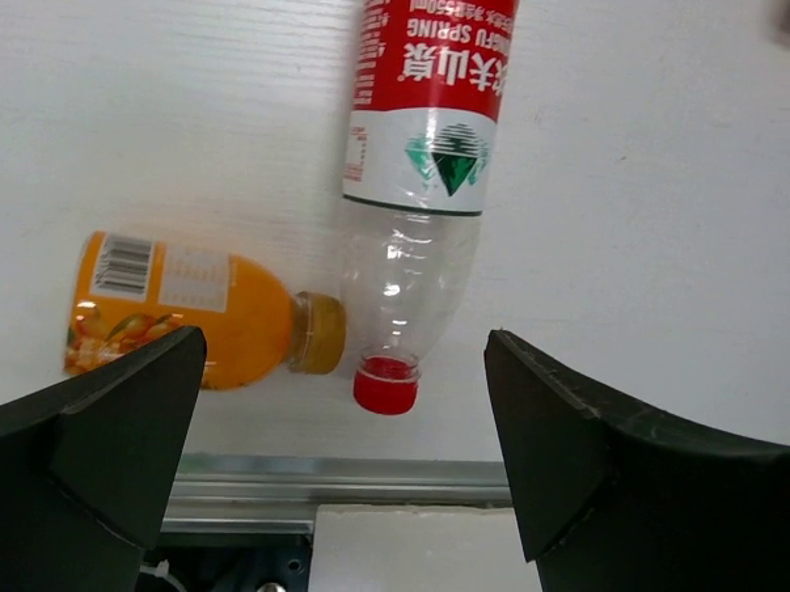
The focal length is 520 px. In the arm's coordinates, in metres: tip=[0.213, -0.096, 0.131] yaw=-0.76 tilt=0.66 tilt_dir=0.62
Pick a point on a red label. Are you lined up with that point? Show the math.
Red label: at (436, 22)
Spot straight below the gripper: (318, 260)
Error right in the image ≈ 0.041 m
Error up in the image ≈ 0.099 m
Image right, in the arm's axes = (cos(yaw), sin(yaw)) = (cos(-0.76), sin(-0.76)) = (0.725, -0.689)
Image up, in the arm's axes = (-sin(yaw), cos(yaw)) = (0.689, 0.725)
Move = error right × image right + error up × image up = 0.041 × (0.725, -0.689) + 0.099 × (0.689, 0.725) = (0.098, 0.044) m
Target = tip + move = (0.213, -0.096) + (0.098, 0.044) = (0.311, -0.052) m
Length of the move = √(0.098² + 0.044²) = 0.107 m
Lined up (within 0.02 m)? 0.107 ≥ 0.02, so no
